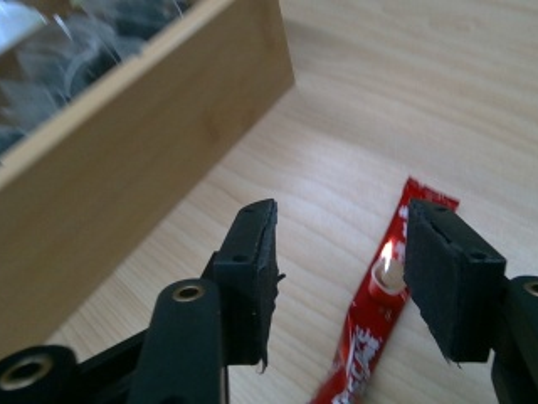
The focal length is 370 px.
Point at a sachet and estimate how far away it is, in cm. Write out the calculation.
Pixel: (372, 317)
Edges: (358, 289), (402, 310)
Span in pixels = sqrt((402 - 358)^2 + (310 - 289)^2) = 49 px
Actual span ≈ 2.1 cm
Distance = focal length * actual span / span in pixels = 370 * 2.1 / 49 = 15.9 cm
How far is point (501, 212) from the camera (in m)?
0.177
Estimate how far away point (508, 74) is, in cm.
22.2
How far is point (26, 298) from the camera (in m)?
0.154
